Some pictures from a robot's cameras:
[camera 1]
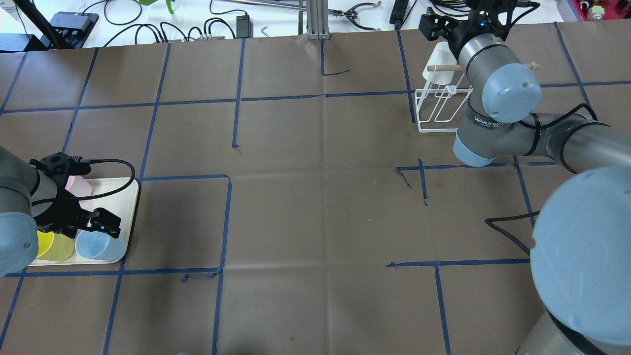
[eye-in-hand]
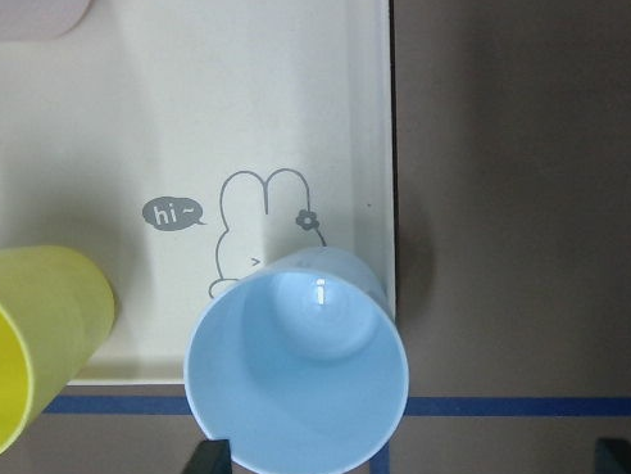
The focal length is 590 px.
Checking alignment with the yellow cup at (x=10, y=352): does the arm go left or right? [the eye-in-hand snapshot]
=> Left.
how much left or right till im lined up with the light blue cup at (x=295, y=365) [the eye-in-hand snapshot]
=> 5 centimeters left.
